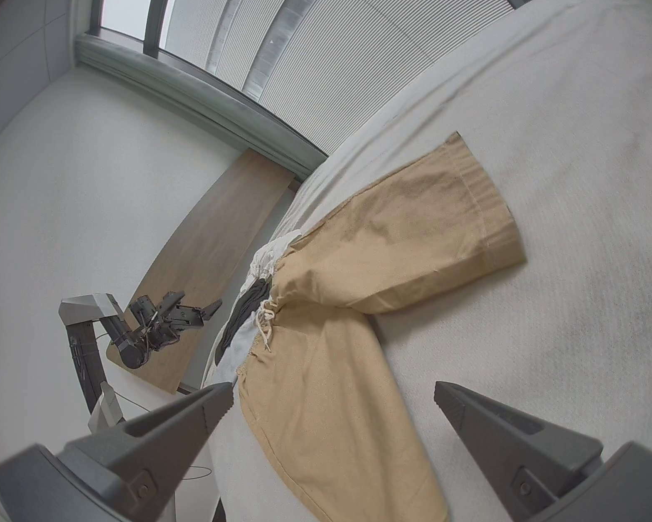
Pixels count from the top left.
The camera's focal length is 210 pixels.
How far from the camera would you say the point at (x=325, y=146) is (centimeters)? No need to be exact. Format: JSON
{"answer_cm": 133}
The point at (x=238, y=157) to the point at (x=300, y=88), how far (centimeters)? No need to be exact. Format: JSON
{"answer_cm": 64}
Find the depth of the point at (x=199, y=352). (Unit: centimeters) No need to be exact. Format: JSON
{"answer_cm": 92}
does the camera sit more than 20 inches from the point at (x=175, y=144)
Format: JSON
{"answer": true}
